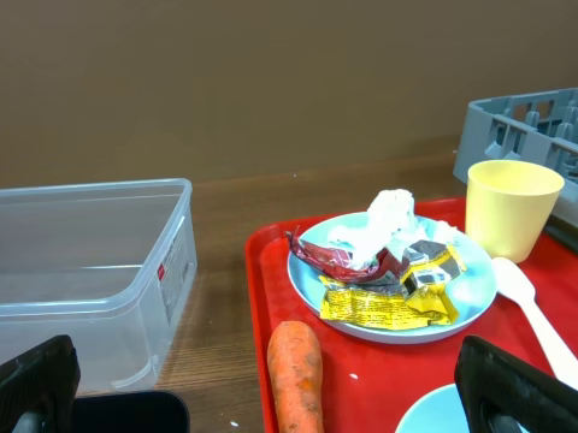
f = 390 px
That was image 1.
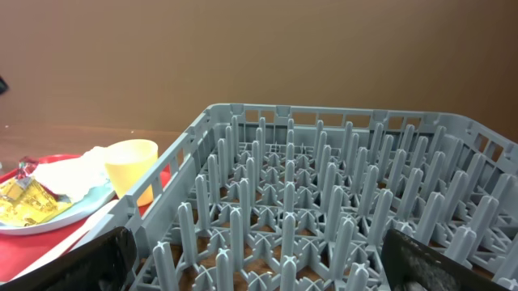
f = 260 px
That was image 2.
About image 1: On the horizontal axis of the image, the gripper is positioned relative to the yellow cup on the left.
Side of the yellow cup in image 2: left.
